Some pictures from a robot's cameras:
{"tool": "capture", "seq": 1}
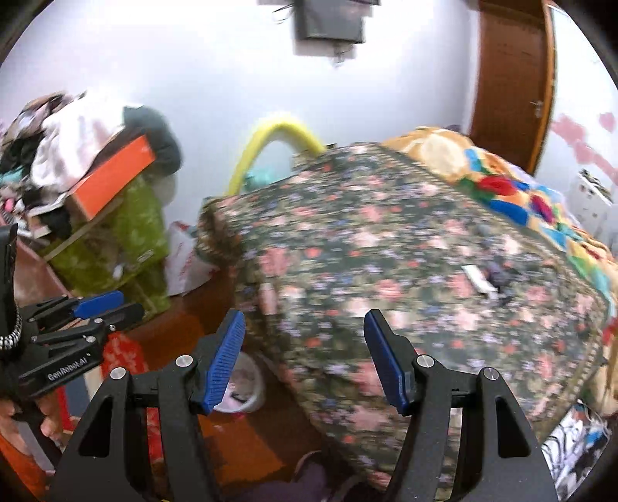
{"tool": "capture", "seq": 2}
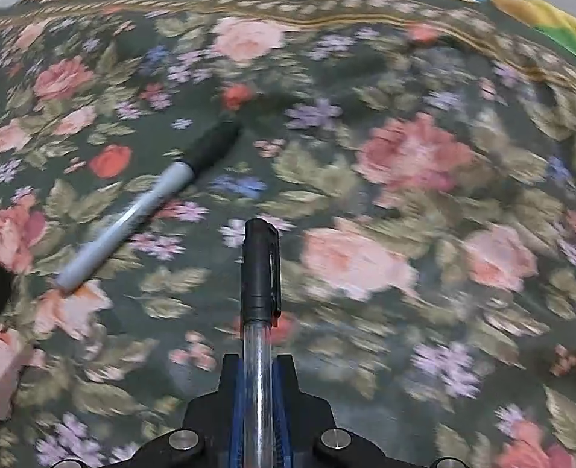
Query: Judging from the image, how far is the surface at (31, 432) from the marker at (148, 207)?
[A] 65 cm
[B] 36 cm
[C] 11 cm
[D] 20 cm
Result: [C] 11 cm
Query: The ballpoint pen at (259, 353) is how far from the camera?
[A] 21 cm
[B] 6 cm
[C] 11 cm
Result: [C] 11 cm
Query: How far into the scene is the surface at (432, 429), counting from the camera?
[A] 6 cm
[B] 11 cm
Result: [B] 11 cm
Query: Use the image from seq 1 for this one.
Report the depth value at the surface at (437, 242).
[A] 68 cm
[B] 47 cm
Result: [B] 47 cm
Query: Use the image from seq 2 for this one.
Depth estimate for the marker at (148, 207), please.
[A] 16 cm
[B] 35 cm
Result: [A] 16 cm
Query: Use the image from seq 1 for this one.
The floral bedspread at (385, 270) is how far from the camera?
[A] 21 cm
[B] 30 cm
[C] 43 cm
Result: [C] 43 cm
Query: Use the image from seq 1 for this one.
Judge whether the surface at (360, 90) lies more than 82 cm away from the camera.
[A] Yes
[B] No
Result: [A] Yes
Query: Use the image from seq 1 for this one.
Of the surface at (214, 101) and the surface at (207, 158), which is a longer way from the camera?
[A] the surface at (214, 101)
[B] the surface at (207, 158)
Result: [B] the surface at (207, 158)
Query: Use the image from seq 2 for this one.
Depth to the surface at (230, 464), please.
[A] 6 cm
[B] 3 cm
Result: [A] 6 cm
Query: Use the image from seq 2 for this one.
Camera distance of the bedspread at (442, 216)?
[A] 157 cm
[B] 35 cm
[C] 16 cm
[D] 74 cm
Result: [C] 16 cm
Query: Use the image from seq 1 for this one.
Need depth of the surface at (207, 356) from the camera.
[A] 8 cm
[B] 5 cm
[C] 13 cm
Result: [A] 8 cm
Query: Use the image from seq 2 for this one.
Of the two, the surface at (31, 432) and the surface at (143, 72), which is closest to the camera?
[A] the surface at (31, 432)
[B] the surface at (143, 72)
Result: [A] the surface at (31, 432)
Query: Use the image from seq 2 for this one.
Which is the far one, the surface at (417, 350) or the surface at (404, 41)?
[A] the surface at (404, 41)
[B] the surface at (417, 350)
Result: [A] the surface at (404, 41)
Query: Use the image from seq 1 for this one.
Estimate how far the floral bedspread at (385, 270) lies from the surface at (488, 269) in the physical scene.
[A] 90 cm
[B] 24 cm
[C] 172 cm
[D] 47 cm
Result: [B] 24 cm
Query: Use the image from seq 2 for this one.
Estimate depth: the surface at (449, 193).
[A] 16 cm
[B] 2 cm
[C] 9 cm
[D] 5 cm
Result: [A] 16 cm
